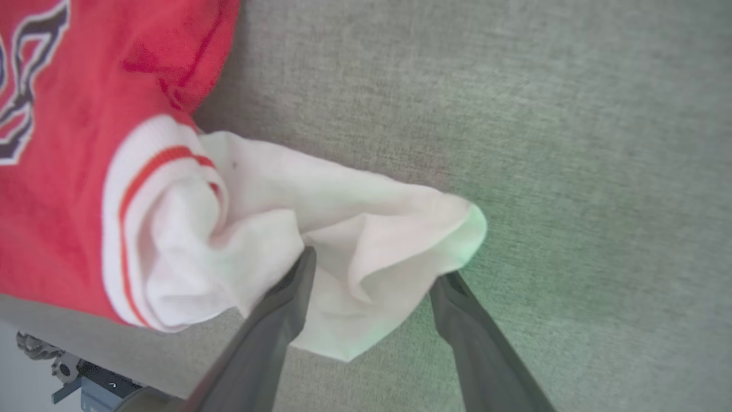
As seen in the photo, which lies farther from the camera: the spot at (139, 336) or the spot at (247, 268)? Use a full sentence.

Measured from the camera, the farther of the spot at (139, 336) and the spot at (247, 268) is the spot at (139, 336).

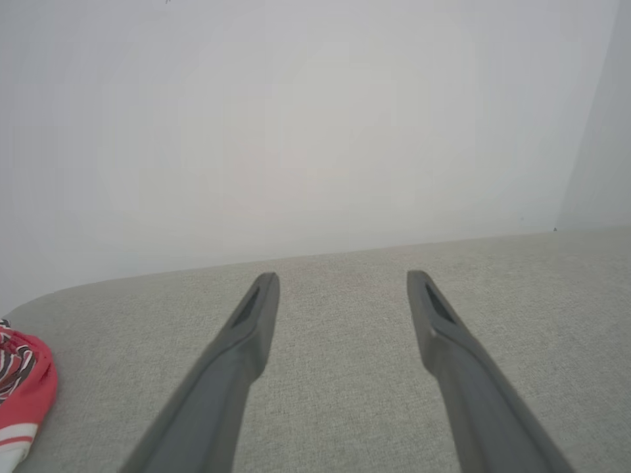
As seen in the photo, which lies farther from the camera: the spot at (4, 235) or the spot at (192, 49)? Use a full sentence.

Measured from the camera, the farther of the spot at (4, 235) and the spot at (192, 49) is the spot at (4, 235).

